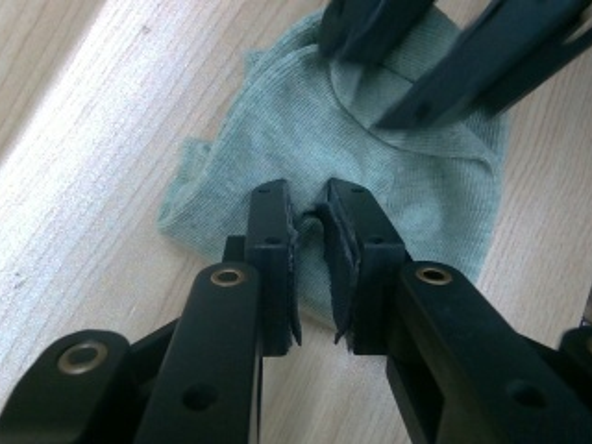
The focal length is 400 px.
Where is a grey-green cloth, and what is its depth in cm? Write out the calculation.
Position in the image: (369, 150)
Edges: (241, 90), (490, 224)
Span in pixels = sqrt((490 - 241)^2 + (224 - 90)^2) = 283 px
Actual span ≈ 7.4 cm
Distance from the camera = focal length * actual span / span in pixels = 400 * 7.4 / 283 = 10.5 cm
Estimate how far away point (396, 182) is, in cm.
10.6
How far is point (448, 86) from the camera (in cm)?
8.5
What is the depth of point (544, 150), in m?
0.131
